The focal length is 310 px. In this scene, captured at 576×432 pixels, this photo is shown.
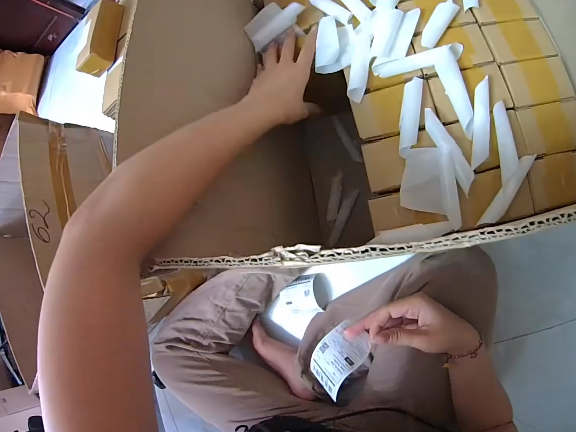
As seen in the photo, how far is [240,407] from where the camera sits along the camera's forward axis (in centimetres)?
50.6

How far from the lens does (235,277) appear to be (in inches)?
23.25

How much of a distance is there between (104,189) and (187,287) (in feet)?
1.393

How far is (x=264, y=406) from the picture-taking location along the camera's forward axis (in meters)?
0.507

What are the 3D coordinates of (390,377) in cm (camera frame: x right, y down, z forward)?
(15.3, 25.1, 41.9)

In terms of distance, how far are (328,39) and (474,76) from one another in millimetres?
195

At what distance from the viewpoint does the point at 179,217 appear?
0.765 feet

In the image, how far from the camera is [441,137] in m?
0.312

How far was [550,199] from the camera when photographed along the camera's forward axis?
269 millimetres

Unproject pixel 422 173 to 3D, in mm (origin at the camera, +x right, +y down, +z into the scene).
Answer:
(150, -48, 326)

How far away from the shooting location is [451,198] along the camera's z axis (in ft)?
0.995

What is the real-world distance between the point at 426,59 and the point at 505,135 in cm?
13.3

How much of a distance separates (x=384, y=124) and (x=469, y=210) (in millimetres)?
147

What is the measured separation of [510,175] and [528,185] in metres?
0.046

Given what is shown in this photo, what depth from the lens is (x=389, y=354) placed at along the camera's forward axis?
42.7cm

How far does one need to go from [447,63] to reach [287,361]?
22.76 inches

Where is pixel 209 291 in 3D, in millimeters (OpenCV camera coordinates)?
(-156, 148, 591)

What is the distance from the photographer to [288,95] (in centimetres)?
34.0
